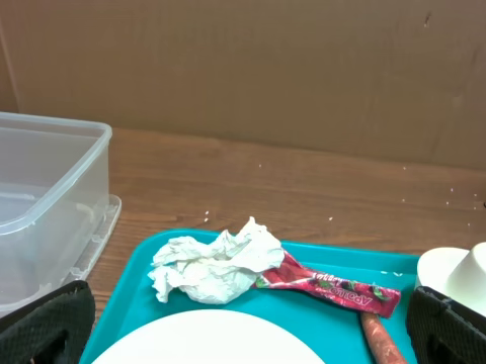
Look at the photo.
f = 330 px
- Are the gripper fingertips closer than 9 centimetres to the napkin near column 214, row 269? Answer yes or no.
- No.
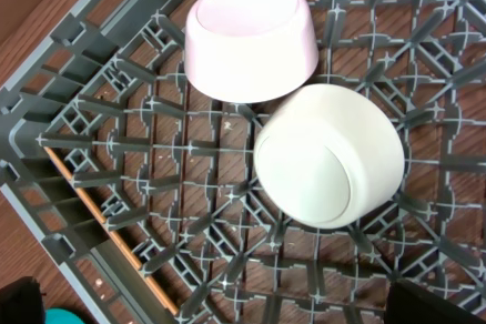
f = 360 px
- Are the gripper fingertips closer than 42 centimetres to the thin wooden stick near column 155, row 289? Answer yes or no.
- Yes.
